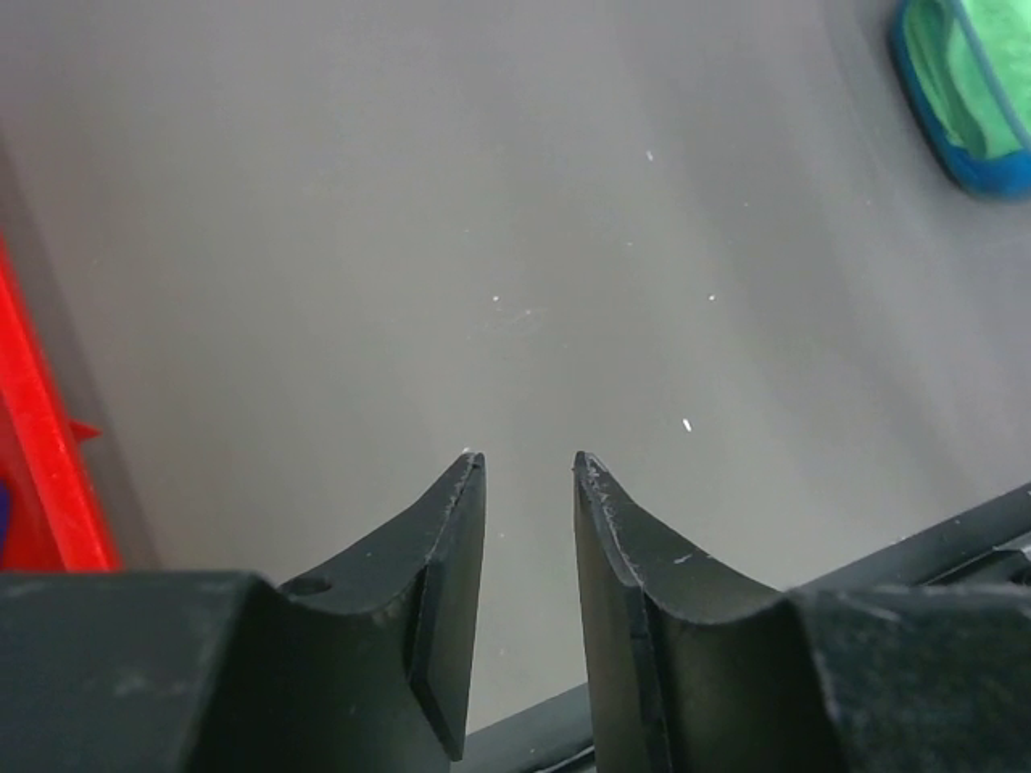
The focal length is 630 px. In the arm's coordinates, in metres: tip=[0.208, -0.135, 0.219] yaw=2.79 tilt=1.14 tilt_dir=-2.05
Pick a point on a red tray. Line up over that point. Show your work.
Red tray: at (58, 532)
Where the gripper would land: (425, 514)
Offset right in the picture: about -0.158 m
Offset up in the picture: about -0.013 m
Picture right, in the arm's axes = (cos(yaw), sin(yaw)) = (cos(2.79), sin(2.79)) = (-0.939, 0.344)
Picture up, in the arm's axes = (-sin(yaw), cos(yaw)) = (-0.344, -0.939)
Move = offset right * picture right + offset up * picture up = -0.158 * (-0.939, 0.344) + (-0.013) * (-0.344, -0.939) = (0.153, -0.042) m
New position = tip + move = (0.208, -0.135) + (0.153, -0.042) = (0.361, -0.177) m
Distance to move = sqrt(0.153^2 + (-0.042)^2) = 0.159 m
Lined up before moving (within 0.02 m)? 0.159 >= 0.02, so no
